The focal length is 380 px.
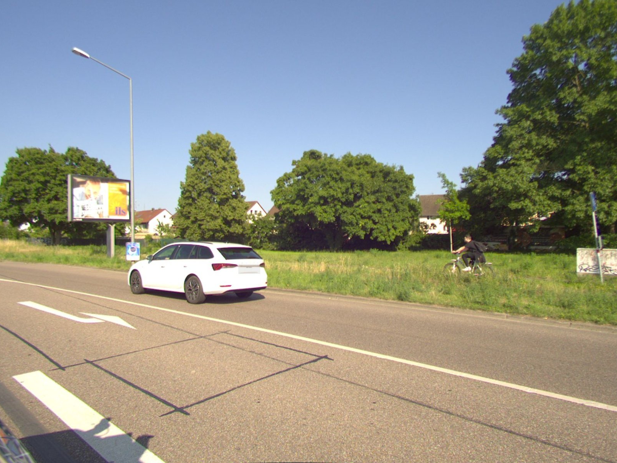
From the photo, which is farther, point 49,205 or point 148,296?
point 49,205

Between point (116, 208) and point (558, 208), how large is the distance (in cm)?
3193

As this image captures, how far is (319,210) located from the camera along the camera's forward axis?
116ft

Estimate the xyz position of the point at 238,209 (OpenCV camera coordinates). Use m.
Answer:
(-8.85, -2.71, 48.58)

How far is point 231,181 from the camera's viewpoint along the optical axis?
47.7m

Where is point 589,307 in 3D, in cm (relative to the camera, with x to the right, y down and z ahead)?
(518, 136, 729)

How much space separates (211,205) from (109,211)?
80.6 ft

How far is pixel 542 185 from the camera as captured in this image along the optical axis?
1263 inches

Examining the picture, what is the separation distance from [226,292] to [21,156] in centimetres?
6308

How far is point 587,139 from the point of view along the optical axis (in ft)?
93.5

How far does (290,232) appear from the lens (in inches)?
1917

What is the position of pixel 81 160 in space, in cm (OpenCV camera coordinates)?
(-3539, -1076, 5871)

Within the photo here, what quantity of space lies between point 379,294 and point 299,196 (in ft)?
115

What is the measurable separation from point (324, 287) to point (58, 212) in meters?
52.3

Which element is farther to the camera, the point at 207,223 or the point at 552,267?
the point at 207,223

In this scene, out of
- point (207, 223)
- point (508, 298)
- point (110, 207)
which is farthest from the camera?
point (207, 223)

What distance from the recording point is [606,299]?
8.07m

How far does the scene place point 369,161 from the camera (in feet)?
126

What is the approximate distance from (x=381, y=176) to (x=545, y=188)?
13.7m

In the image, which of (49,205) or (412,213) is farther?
(49,205)

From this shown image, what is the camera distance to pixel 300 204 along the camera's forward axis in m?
38.3

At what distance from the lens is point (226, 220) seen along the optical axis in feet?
153

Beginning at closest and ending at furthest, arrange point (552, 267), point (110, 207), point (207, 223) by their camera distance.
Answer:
point (552, 267), point (110, 207), point (207, 223)
